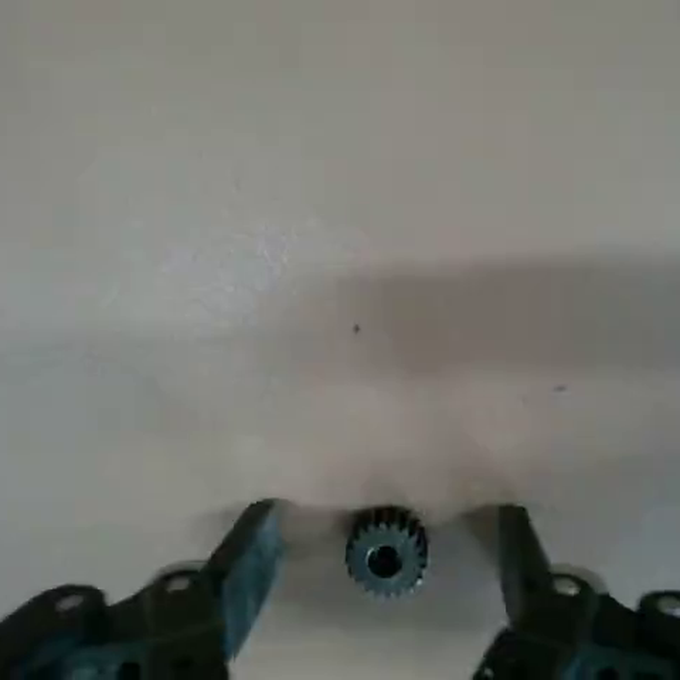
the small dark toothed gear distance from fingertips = 12 millimetres
